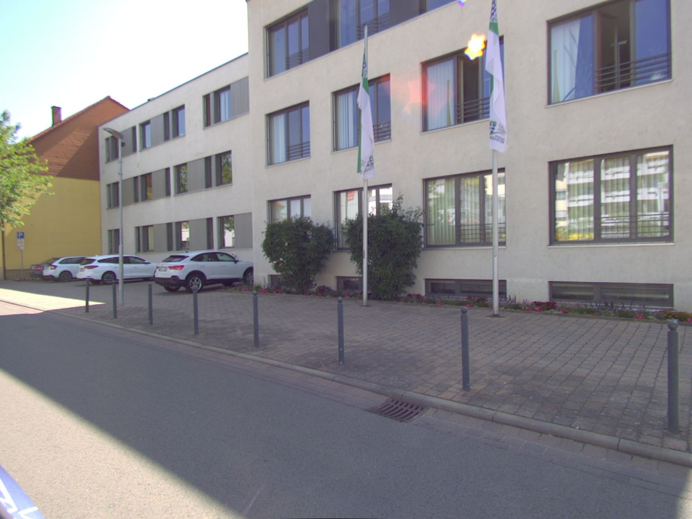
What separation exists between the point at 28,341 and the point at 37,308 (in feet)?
20.5

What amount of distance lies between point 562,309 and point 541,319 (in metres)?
1.25

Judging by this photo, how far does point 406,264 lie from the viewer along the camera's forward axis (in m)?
11.6

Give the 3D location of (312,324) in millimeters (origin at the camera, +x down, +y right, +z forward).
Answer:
(1310, -698, 8960)

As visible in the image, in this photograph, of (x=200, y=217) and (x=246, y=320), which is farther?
(x=200, y=217)

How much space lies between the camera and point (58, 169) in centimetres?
2987

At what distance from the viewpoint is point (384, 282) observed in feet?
38.2

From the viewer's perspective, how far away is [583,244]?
398 inches

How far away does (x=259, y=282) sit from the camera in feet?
55.4

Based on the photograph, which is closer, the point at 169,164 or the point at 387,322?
the point at 387,322

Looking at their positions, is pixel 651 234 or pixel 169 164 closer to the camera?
pixel 651 234

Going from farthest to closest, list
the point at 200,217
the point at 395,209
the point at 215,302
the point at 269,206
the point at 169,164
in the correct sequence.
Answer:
the point at 169,164 > the point at 200,217 > the point at 269,206 > the point at 215,302 > the point at 395,209

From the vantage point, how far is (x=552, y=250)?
10300mm

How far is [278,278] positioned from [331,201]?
4.27m

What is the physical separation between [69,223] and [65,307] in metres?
21.0

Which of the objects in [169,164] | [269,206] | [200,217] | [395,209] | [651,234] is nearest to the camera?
[651,234]

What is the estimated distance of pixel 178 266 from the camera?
1567 centimetres

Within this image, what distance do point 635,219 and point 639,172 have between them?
0.99 meters

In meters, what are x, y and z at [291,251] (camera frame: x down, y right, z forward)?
(-0.22, -1.67, 13.11)

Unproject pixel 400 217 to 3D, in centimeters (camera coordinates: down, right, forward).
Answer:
(-112, 149, 1183)

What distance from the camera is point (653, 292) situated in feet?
31.0

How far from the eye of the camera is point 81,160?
1222 inches

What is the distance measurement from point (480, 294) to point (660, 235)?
16.0ft
